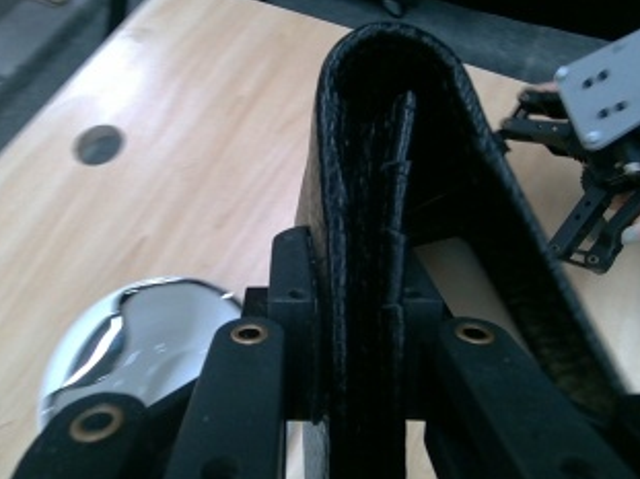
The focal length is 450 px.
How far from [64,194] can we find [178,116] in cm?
13.1

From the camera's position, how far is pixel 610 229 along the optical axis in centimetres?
27.6

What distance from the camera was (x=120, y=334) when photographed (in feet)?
0.76

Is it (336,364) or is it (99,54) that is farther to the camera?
(99,54)

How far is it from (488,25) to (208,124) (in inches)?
44.58

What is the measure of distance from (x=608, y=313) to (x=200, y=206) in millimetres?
341

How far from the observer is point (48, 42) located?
4.215 feet

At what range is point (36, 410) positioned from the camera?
319mm

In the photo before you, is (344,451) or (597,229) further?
(597,229)

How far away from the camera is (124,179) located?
0.41 meters

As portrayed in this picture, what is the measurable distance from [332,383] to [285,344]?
0.039 feet

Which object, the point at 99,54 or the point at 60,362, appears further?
the point at 99,54

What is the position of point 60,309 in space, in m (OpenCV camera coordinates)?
(-0.214, 0.058, 0.353)

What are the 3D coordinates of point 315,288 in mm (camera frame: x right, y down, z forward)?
(-1, 10, 88)

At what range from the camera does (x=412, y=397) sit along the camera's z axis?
0.08 metres

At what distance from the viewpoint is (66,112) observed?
0.44m

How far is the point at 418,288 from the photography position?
3.25 inches

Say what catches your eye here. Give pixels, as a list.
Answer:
- wallet (389, 116)
